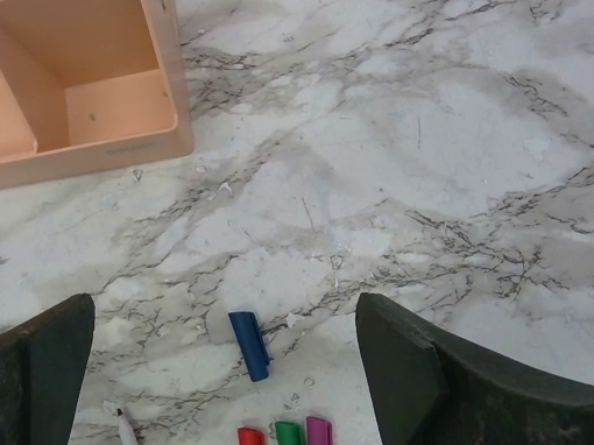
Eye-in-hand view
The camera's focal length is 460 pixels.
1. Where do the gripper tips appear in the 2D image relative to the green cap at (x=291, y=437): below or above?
Above.
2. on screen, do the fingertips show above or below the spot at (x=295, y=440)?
Above.
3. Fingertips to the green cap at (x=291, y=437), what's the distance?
Roughly 14.2cm.
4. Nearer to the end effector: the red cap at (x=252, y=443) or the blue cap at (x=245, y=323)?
The blue cap.
